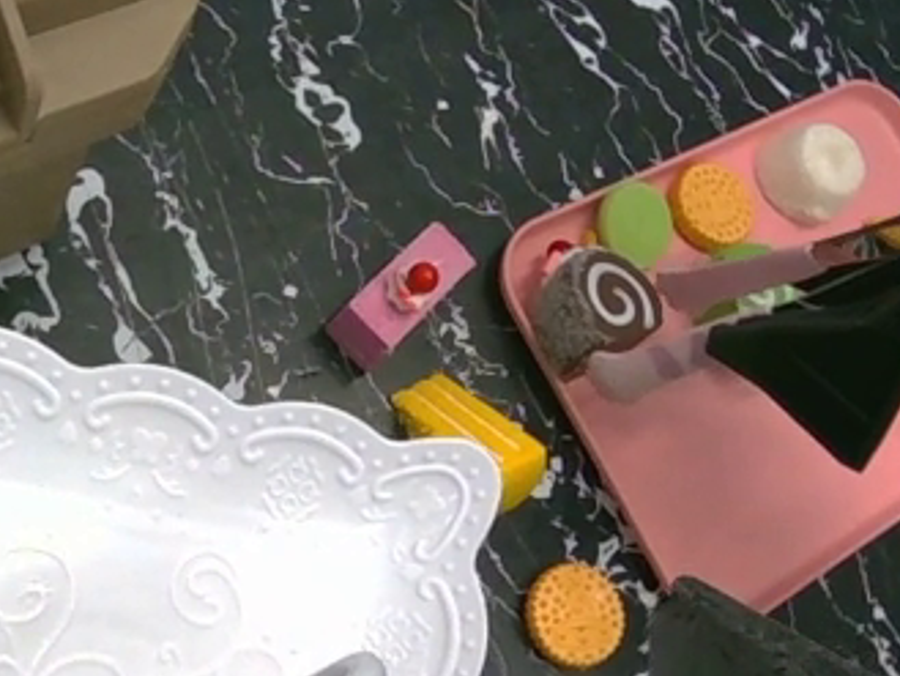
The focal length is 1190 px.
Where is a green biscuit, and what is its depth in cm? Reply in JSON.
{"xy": [636, 214], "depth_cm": 59.6}
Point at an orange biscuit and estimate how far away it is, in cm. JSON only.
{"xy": [570, 598], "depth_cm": 53.8}
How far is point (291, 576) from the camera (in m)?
0.23
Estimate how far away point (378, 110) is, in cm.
58.3
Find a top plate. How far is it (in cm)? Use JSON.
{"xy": [201, 543], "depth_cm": 23.0}
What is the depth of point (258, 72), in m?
0.57
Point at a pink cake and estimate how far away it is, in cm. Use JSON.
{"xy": [387, 310], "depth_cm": 51.7}
